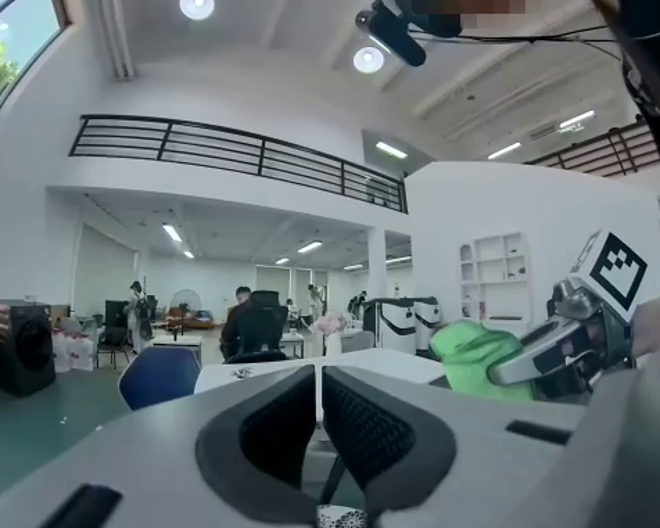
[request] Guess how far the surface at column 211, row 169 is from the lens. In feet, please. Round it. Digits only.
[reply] 8
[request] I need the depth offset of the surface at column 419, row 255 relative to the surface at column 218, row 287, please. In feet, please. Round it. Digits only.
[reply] -8
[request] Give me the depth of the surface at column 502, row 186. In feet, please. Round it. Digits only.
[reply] 8
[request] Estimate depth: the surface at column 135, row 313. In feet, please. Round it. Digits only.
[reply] 10
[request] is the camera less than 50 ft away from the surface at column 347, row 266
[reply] yes
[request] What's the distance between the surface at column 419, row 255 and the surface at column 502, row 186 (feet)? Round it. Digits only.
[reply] 6
